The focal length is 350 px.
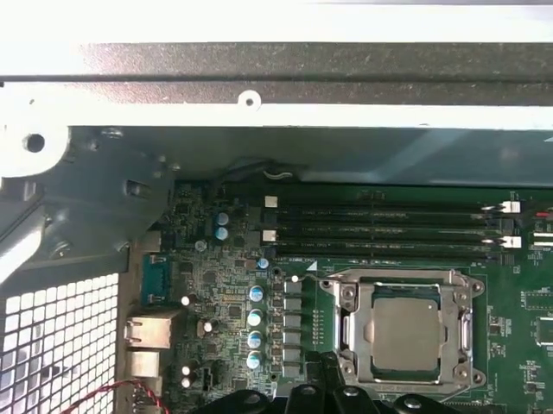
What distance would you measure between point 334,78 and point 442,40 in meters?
0.026

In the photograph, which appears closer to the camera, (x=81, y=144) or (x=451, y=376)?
(x=81, y=144)

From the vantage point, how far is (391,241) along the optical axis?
0.215 meters

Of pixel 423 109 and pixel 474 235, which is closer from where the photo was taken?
pixel 423 109

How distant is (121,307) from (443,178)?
19.5 centimetres

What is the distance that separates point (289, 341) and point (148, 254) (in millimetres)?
102

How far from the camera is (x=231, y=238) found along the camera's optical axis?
22.1 cm

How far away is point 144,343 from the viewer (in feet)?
0.626

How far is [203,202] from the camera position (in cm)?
22.3

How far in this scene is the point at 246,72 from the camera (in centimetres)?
7.4

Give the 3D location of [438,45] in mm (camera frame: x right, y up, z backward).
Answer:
(34, 35, -72)

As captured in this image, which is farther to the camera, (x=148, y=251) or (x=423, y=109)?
(x=148, y=251)

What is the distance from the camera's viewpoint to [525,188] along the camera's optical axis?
216mm

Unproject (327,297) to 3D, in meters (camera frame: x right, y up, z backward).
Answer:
(0.032, -0.055, -0.216)

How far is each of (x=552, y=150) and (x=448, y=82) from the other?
94 millimetres

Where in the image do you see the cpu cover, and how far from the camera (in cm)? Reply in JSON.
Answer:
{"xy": [403, 279], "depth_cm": 21.3}

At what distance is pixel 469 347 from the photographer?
20.5cm

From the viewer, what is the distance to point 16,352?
0.390ft
